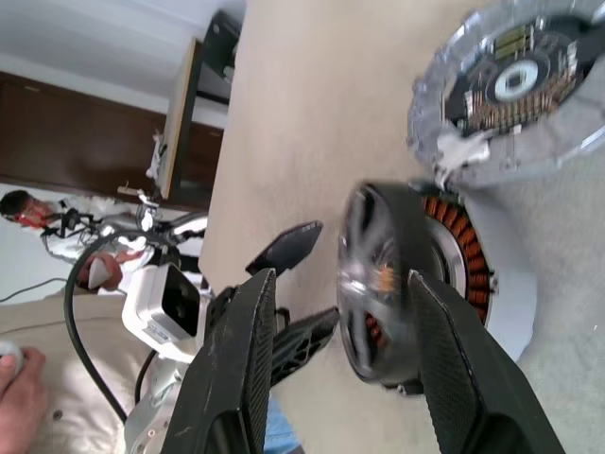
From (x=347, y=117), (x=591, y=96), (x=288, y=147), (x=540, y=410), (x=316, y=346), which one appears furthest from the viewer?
(x=288, y=147)

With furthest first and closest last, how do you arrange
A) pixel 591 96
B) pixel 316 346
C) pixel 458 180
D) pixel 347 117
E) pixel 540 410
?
pixel 347 117 → pixel 316 346 → pixel 458 180 → pixel 591 96 → pixel 540 410

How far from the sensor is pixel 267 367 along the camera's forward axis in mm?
80

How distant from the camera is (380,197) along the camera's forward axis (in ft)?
0.484

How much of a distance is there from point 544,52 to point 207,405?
0.501 feet

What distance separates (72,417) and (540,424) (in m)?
0.710

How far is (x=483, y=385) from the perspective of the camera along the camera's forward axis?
2.44 inches

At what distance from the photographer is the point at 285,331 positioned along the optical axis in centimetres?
22.4

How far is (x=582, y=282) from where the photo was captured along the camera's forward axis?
0.128 metres

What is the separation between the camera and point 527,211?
14.5 centimetres

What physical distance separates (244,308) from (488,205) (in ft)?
0.372

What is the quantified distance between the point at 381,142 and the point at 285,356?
6.08 inches

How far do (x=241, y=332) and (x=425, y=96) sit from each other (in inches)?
5.73

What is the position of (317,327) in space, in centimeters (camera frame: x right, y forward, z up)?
(1.1, 21.6, -5.8)

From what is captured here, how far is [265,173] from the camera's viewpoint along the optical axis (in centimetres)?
46.5

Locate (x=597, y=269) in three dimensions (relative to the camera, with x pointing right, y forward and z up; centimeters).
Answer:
(10.2, 12.5, -1.4)

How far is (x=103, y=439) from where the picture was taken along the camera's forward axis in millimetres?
601

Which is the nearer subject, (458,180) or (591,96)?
(591,96)

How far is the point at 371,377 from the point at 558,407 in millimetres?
65

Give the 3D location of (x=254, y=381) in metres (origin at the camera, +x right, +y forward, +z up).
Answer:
(-0.008, 0.067, -0.028)

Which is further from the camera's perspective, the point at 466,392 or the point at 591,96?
the point at 591,96

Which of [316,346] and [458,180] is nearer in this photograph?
[458,180]

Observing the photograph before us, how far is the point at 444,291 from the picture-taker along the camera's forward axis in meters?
0.085
